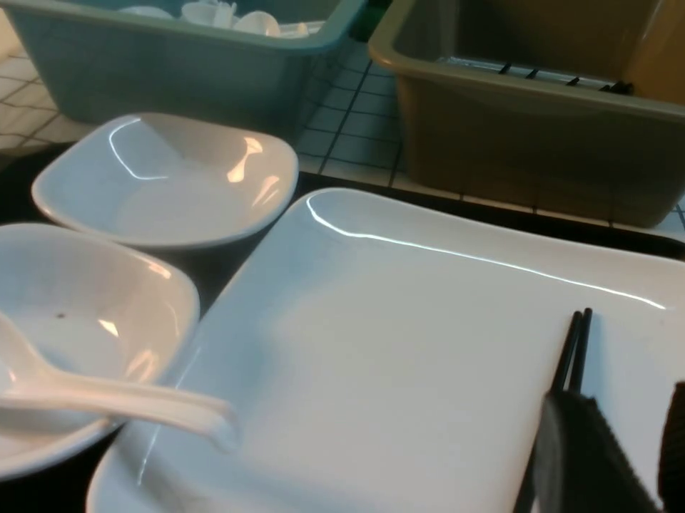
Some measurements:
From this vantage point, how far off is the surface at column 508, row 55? About 0.611 m.
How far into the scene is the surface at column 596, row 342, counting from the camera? About 0.314 m.
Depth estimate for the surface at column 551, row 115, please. About 0.357 m.
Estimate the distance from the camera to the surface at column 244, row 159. About 0.401 m.
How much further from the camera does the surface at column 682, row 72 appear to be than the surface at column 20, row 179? About 0.111 m.
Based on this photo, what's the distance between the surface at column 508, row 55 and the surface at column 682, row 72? About 0.176 m.
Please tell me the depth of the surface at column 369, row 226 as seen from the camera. About 0.359 m.
